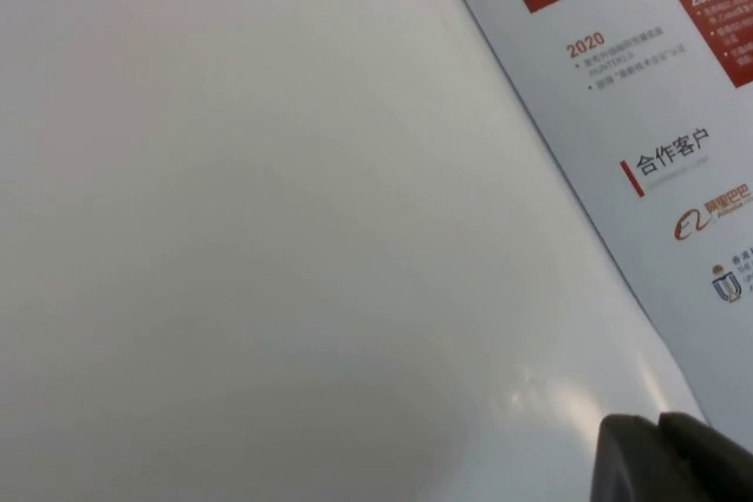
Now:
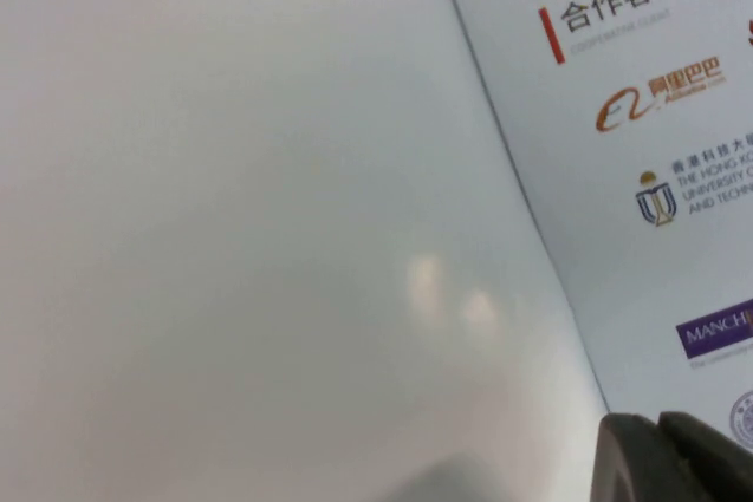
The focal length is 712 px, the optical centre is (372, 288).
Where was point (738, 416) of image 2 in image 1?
hidden
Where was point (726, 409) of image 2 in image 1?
hidden
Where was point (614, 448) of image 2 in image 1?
on the gripper
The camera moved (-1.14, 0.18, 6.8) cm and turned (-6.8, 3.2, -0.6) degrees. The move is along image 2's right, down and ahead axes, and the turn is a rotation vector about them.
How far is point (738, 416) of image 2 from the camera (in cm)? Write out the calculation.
In image 1: hidden, so can't triangulate
Depth by eye ≈ 15.4 cm
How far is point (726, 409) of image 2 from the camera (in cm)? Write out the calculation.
In image 1: hidden, so can't triangulate
Depth by eye ≈ 15.3 cm
